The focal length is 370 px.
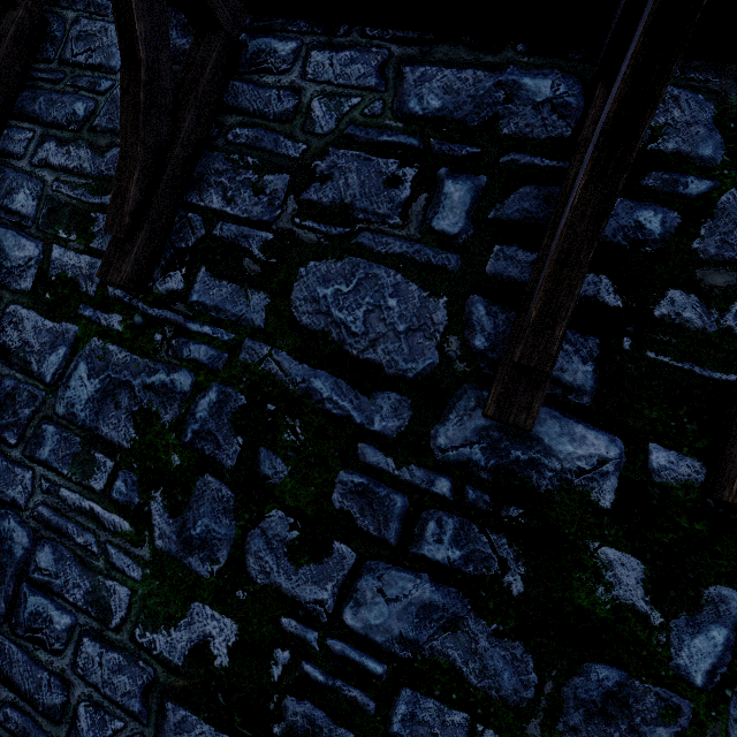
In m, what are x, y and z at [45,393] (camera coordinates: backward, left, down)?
(-2.26, 1.98, 0.15)

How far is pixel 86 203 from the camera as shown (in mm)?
2387

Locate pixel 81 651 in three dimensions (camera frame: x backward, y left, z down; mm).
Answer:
(-1979, 1543, 1518)

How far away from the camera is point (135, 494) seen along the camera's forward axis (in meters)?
2.03

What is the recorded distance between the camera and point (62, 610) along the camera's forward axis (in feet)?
6.68

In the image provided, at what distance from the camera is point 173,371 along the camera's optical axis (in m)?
2.08

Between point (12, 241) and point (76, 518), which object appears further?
point (12, 241)

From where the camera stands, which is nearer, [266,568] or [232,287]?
[266,568]

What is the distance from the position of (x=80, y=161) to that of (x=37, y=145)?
17.0 inches

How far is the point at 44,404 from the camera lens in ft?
7.38

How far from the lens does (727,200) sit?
1582mm

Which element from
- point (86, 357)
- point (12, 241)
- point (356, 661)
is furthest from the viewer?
point (12, 241)

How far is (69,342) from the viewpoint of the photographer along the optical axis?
227 cm

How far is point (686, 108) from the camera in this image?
1665 millimetres

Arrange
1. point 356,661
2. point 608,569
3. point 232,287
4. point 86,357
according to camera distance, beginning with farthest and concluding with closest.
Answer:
point 86,357 → point 232,287 → point 356,661 → point 608,569

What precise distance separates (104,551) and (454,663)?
1894 mm

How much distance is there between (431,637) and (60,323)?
2732 millimetres

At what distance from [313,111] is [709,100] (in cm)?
191

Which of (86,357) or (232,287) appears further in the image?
(86,357)

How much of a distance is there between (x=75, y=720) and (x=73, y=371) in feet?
6.14

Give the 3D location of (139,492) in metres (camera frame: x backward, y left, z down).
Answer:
(-2.03, 1.26, 0.68)

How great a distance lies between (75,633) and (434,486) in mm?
2119

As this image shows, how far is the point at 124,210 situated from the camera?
1968 millimetres
